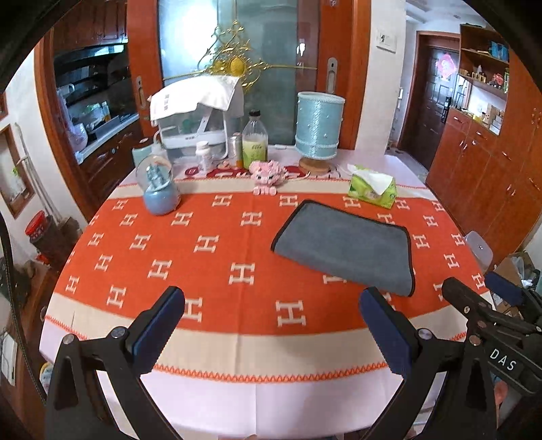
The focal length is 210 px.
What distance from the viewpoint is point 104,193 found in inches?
48.40

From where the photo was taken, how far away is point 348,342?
0.28m

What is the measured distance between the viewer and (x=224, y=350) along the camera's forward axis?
0.916 feet

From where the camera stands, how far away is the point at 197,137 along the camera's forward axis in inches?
24.31

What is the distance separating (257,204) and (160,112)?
17.84 inches

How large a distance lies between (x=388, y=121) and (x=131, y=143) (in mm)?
2017

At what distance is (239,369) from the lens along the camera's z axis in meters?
0.26

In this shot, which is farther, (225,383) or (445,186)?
(445,186)

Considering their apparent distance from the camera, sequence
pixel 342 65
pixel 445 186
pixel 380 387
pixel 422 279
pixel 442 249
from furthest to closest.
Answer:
pixel 445 186, pixel 342 65, pixel 442 249, pixel 422 279, pixel 380 387

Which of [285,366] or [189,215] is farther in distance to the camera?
[189,215]

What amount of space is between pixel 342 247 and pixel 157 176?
1.507 feet

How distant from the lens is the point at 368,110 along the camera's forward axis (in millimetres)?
676

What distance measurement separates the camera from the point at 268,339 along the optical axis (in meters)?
0.29

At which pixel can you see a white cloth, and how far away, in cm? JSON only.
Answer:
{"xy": [192, 96], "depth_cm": 50.8}

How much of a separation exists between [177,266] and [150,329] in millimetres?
343

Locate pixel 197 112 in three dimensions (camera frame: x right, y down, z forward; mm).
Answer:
(-239, -387, 587)

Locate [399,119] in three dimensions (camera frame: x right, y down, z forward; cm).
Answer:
(202.3, -170.1, 244.0)

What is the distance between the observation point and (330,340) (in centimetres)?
28.9
